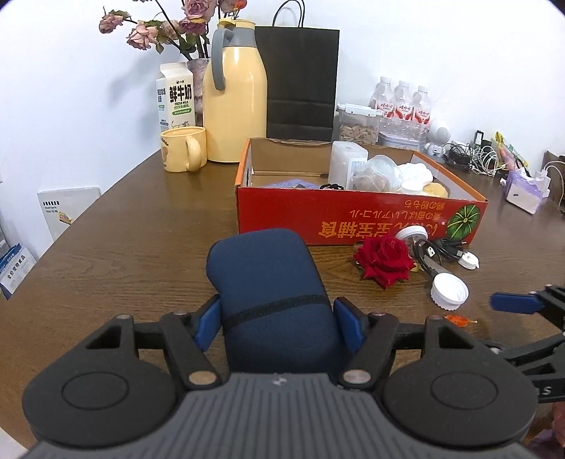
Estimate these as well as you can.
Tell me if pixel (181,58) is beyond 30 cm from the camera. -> Yes
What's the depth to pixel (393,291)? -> About 24.4 cm.
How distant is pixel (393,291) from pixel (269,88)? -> About 56.9 cm apart.
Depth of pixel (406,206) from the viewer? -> Depth: 27.4 cm.
